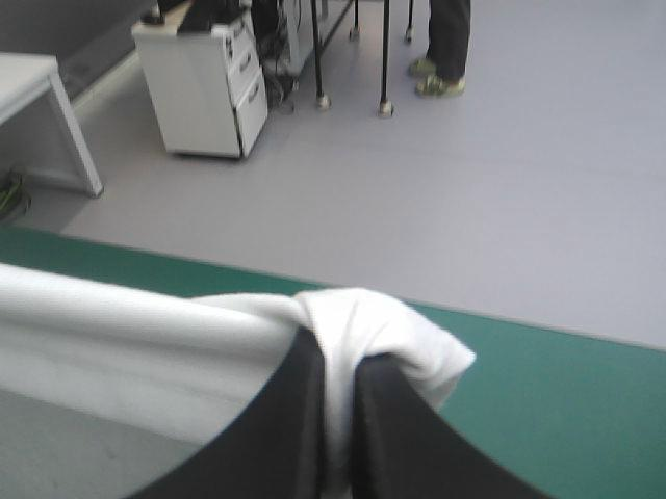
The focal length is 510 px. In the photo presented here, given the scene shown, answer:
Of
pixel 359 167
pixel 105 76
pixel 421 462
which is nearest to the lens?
pixel 421 462

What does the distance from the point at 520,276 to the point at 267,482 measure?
1.90 metres

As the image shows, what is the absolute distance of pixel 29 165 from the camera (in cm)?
232.6

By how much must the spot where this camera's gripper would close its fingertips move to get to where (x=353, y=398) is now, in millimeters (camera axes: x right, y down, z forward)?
(3, 0, -26)

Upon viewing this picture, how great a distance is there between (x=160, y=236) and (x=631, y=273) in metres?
1.76

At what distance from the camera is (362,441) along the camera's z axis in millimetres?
80

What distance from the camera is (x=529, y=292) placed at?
1774 mm

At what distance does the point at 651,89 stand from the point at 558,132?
0.71 m

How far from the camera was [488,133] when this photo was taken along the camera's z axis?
2.53 m

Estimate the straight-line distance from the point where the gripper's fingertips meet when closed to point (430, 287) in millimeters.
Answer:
1730

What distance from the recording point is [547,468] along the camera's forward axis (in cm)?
59.4

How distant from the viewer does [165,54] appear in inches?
84.92

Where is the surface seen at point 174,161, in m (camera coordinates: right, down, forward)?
(-0.756, -0.304, 2.468)

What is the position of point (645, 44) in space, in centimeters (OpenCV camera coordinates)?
(190.2, -110.0, 314.8)

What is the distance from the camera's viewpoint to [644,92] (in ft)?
9.00

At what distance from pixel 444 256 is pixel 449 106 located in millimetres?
1133

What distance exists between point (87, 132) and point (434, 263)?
6.368ft

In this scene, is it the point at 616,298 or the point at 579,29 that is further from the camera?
the point at 579,29

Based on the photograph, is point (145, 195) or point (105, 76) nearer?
point (145, 195)

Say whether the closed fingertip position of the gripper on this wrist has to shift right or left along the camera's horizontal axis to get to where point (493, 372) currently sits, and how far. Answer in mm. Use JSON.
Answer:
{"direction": "right", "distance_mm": 214}

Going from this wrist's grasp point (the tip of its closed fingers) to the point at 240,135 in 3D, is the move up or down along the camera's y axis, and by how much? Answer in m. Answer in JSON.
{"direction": "up", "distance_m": 0.445}

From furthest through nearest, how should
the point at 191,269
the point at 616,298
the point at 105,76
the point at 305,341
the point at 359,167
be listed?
the point at 105,76, the point at 359,167, the point at 616,298, the point at 191,269, the point at 305,341

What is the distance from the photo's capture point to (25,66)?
77.65 inches

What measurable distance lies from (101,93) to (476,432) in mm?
3025

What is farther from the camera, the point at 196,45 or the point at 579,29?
the point at 579,29

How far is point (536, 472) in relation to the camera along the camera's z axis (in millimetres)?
590

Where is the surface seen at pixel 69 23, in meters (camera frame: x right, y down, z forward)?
(-1.476, -1.133, 2.912)
